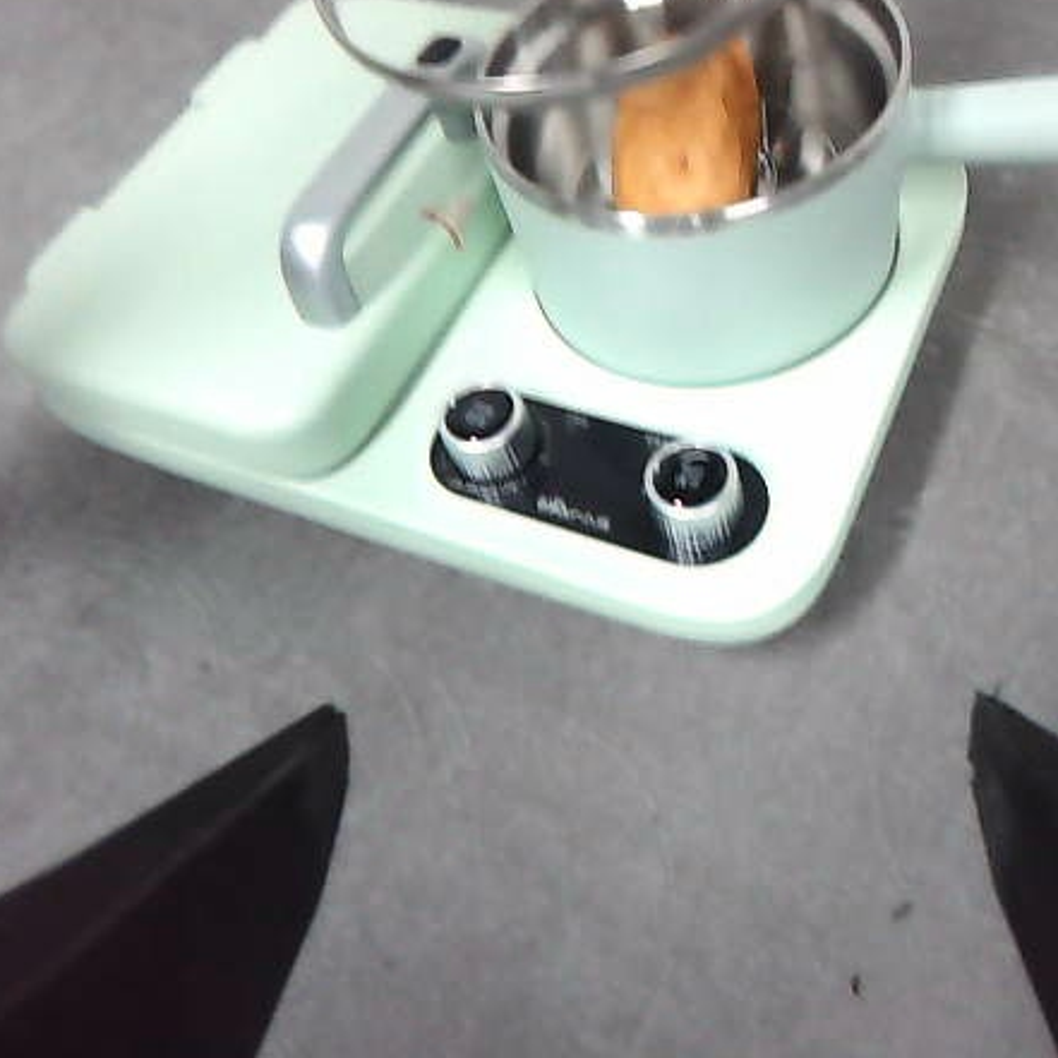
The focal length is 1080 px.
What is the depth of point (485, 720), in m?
0.415
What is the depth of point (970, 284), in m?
0.501
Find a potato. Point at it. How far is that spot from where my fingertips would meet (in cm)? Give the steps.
Where the fingertips would meet: pixel (666, 738), depth ~ 12.3 cm
Potato: pixel (684, 133), depth ~ 37.9 cm
Forward = object depth - fingertip depth = 37.9 - 12.3 = 25.6 cm
Right of the fingertips ~ 0.9 cm
Down from the fingertips ~ -15.1 cm
Distance = sqrt(forward**2 + right**2 + down**2) = sqrt(25.6**2 + 0.9**2 + (-15.1)**2) = 29.7 cm
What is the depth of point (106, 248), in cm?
47.0
